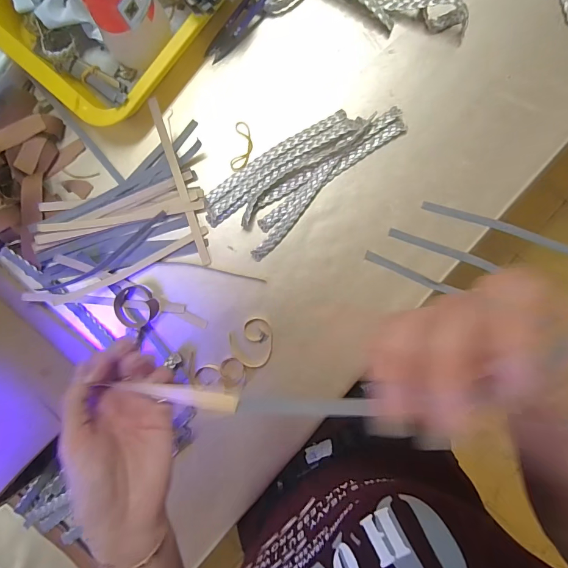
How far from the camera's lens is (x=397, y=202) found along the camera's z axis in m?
0.381

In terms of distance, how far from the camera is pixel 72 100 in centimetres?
31.8

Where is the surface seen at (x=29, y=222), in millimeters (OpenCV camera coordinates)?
(-263, -64, 335)

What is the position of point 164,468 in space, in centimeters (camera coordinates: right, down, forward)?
(-8.5, 12.6, 24.9)

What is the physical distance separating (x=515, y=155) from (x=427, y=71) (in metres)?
0.119

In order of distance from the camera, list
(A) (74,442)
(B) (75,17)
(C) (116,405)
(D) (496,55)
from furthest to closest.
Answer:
(D) (496,55) > (B) (75,17) > (C) (116,405) > (A) (74,442)

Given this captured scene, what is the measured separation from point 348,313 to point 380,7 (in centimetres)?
30.2

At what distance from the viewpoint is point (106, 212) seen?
0.363 metres

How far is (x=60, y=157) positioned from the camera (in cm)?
35.7

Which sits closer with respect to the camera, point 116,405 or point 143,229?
point 116,405

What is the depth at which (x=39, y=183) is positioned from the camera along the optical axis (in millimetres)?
343

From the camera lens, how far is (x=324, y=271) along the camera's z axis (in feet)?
1.258

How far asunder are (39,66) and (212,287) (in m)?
0.279

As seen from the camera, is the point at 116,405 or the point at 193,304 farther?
the point at 193,304

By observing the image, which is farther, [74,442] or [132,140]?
[132,140]

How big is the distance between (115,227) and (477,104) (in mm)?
384

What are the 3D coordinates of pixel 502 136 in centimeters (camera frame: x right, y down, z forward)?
(20.7, -14.6, 38.2)

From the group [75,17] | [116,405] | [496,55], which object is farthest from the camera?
[496,55]

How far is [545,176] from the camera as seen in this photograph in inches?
43.71

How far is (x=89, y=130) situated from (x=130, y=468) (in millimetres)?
334

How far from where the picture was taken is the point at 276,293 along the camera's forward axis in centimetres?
38.3

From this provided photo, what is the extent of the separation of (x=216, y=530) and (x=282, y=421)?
143mm

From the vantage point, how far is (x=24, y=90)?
338mm
